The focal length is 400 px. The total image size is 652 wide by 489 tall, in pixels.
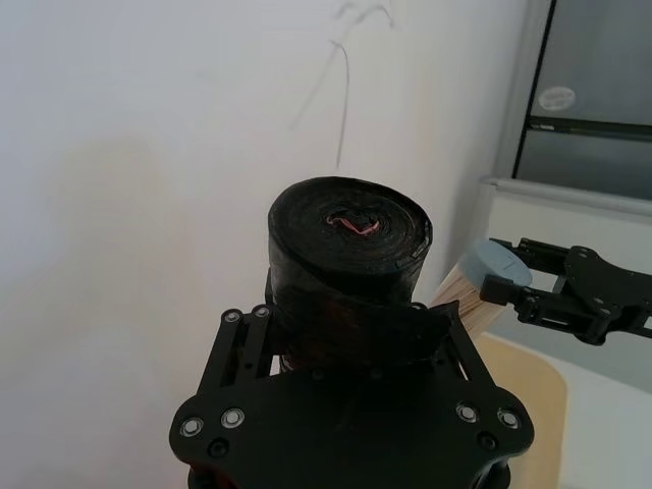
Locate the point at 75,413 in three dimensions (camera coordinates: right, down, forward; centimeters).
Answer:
(-14.3, 9.6, 22.8)

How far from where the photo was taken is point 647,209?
1.939ft

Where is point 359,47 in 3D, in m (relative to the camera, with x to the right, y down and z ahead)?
(0.032, -0.186, 0.373)

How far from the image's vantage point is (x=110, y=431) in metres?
0.25

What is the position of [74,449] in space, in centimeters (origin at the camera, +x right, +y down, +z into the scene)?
(-14.7, 11.9, 23.2)

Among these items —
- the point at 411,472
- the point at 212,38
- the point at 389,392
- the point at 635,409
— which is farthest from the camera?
the point at 635,409

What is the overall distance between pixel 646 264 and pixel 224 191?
0.68m

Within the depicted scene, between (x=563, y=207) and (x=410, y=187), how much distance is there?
302 mm

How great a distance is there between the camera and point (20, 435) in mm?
203

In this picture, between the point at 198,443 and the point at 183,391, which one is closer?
the point at 198,443

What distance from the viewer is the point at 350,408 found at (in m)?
0.11

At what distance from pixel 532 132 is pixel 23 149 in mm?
865

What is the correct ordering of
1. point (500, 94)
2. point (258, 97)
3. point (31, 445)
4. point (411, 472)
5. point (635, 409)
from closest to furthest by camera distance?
point (411, 472) → point (31, 445) → point (258, 97) → point (635, 409) → point (500, 94)

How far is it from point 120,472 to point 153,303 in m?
0.12

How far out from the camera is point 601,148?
2.458 ft

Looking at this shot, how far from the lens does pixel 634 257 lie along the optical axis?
63.6 centimetres

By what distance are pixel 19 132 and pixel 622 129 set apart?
88.6cm

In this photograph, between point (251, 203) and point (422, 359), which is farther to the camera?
point (251, 203)

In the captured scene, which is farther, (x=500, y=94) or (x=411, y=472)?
(x=500, y=94)

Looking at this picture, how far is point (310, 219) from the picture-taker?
13.7 centimetres

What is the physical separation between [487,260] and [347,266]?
7.51 inches

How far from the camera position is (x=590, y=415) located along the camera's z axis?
64.9cm

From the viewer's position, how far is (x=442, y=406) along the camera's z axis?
11.0 centimetres
